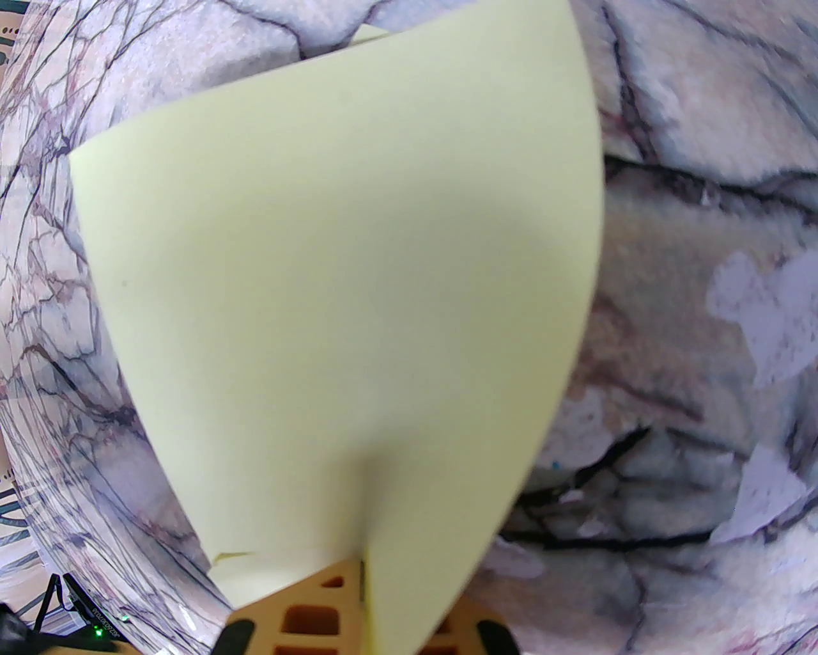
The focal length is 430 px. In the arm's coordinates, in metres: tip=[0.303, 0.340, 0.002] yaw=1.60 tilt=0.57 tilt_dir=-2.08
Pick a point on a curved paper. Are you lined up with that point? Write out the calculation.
Curved paper: at (345, 288)
Where the gripper would land: (380, 545)
Error right in the picture ≈ -0.006 m
Error up in the picture ≈ 0.058 m
Picture right, in the arm's axes = (cos(yaw), sin(yaw)) = (cos(1.60), sin(1.60)) = (-0.029, 1.000)
Picture up, in the arm's axes = (-sin(yaw), cos(yaw)) = (-1.000, -0.029)
Move = error right × picture right + error up × picture up = -0.006 × (-0.029, 1.000) + 0.058 × (-1.000, -0.029) = (-0.058, -0.008) m
Target = tip + move = (0.303, 0.340) + (-0.058, -0.008) = (0.245, 0.332) m
Length of the move = √((-0.058)² + (-0.008)²) = 0.059 m
Lined up (within 0.02 m)? 0.059 ≥ 0.02, so no
